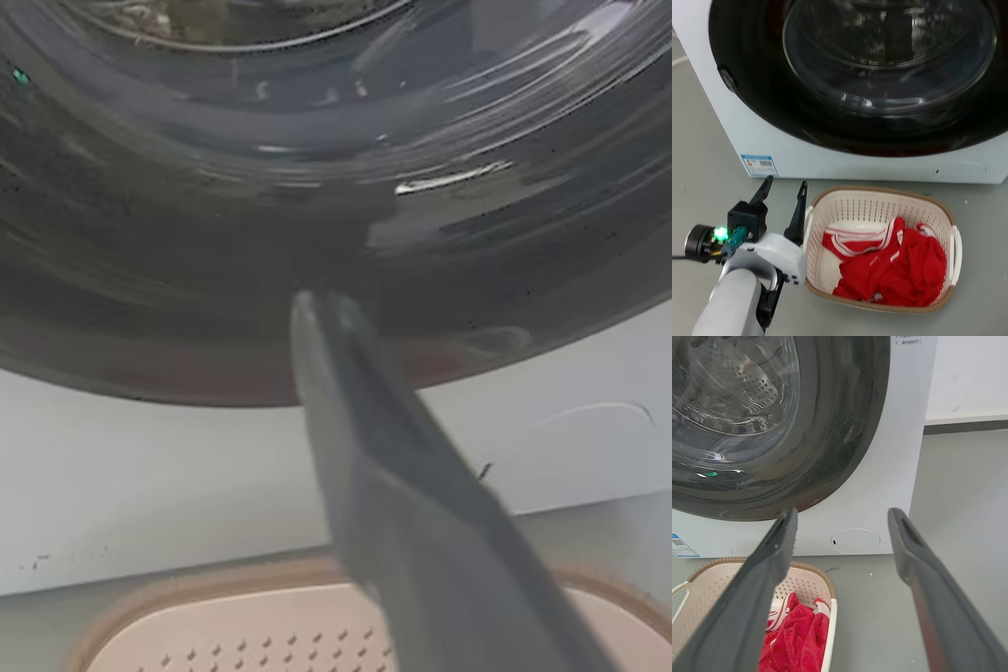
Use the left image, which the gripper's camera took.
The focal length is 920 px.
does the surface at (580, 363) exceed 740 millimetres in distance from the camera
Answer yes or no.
No.
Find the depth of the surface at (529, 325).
Approx. 417 millimetres.
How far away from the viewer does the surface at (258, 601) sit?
Approx. 449 millimetres.
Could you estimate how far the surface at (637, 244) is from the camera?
Approx. 408 millimetres.
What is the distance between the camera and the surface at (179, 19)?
Approx. 343 millimetres.
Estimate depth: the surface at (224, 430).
Approx. 479 millimetres.
